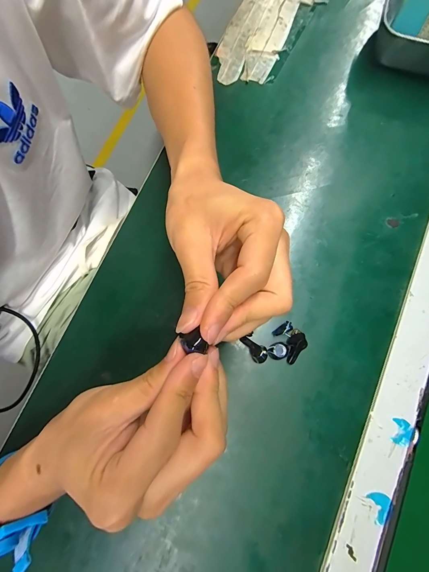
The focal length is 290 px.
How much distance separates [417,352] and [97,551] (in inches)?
13.44

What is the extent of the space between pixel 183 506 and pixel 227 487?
0.138 feet

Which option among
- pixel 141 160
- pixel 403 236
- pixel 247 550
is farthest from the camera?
pixel 141 160

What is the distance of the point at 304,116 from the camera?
0.34m

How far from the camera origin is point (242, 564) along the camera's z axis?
242mm

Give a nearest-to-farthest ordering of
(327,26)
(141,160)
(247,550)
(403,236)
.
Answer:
(247,550), (403,236), (327,26), (141,160)

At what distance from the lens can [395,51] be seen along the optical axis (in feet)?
1.04

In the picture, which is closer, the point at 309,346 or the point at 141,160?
the point at 309,346

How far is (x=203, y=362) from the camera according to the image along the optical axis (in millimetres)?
156

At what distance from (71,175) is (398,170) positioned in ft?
1.23

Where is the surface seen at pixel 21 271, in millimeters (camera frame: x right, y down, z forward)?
(-240, -18, 357)

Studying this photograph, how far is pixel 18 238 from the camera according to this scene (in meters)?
0.32

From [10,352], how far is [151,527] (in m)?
0.35

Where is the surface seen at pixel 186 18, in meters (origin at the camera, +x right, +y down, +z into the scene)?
(-0.027, -0.264, 0.283)

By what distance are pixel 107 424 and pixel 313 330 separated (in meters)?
0.20

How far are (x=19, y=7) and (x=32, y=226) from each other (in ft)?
0.64

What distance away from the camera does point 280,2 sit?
1.210 ft

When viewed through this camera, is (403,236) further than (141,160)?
No

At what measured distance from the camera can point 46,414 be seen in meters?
0.25

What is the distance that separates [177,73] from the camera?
0.847ft

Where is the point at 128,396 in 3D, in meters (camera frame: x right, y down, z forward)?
(-0.049, 0.063, 0.164)

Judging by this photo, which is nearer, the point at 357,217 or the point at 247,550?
the point at 247,550

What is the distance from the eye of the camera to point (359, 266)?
0.966 feet
